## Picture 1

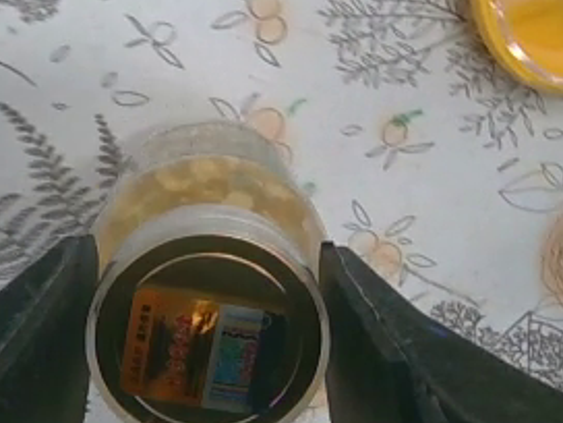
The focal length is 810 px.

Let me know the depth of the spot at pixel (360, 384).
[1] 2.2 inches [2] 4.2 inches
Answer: 2
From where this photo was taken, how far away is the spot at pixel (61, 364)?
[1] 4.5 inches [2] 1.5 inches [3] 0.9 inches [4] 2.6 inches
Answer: 1
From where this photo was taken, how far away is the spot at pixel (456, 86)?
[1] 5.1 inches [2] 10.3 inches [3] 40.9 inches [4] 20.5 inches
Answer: 2
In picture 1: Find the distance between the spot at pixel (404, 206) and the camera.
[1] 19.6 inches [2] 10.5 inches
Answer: 2
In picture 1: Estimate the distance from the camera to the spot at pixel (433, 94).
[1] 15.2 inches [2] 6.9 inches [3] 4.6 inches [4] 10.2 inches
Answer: 4
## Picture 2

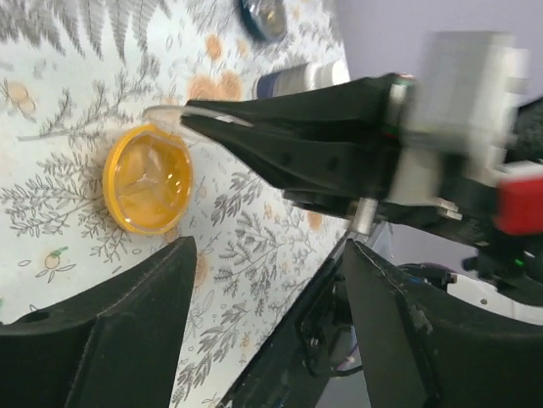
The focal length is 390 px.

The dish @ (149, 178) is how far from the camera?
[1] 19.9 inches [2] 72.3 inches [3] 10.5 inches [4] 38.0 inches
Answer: 3
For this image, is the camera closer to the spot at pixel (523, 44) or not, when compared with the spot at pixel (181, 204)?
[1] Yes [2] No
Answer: 2
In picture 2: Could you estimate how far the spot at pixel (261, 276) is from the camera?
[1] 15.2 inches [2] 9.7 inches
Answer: 1
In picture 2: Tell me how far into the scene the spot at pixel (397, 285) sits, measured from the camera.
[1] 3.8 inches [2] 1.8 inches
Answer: 1
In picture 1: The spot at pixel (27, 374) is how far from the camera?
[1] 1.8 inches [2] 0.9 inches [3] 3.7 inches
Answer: 3
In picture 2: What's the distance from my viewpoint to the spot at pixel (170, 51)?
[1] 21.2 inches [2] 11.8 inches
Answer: 2
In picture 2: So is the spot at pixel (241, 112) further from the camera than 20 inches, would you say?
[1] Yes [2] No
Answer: 2
